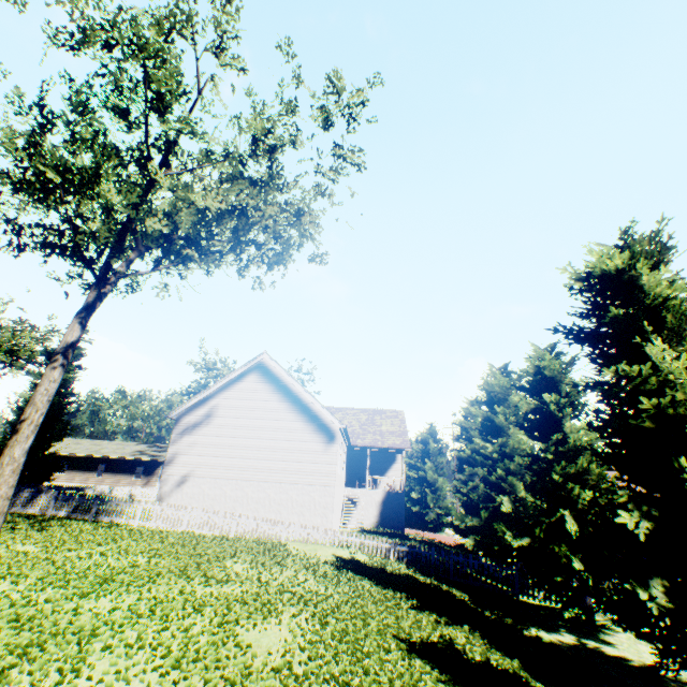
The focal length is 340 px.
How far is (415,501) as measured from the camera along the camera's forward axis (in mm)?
40188

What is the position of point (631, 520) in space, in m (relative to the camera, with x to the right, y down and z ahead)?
(6.38, 3.91, 7.60)

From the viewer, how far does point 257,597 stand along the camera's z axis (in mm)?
8594

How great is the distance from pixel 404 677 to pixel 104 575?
765 cm

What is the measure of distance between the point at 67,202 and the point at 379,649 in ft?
51.0

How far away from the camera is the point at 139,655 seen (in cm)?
557

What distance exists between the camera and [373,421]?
33.6 metres

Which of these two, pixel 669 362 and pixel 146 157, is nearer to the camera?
pixel 669 362

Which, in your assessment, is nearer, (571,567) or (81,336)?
(571,567)

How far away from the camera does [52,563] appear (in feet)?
31.5

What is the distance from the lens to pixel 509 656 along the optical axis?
8438 mm

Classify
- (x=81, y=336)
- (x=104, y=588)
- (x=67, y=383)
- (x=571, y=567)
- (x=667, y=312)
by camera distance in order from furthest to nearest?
(x=67, y=383), (x=81, y=336), (x=571, y=567), (x=667, y=312), (x=104, y=588)

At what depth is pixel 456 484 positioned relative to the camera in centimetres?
2350

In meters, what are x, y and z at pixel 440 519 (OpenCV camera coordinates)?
(10.63, 19.21, 37.59)

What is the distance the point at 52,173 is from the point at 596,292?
16.7 metres

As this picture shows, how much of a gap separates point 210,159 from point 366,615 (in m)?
16.8

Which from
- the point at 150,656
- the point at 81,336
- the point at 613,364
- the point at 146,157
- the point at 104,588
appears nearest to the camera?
the point at 150,656

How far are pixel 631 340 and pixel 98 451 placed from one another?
2128 inches

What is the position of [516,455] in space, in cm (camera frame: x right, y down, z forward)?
(934, 605, 1852)

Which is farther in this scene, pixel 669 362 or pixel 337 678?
pixel 669 362

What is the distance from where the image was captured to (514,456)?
1856 centimetres

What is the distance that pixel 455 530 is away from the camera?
2314 cm

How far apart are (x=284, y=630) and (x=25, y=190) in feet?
46.9
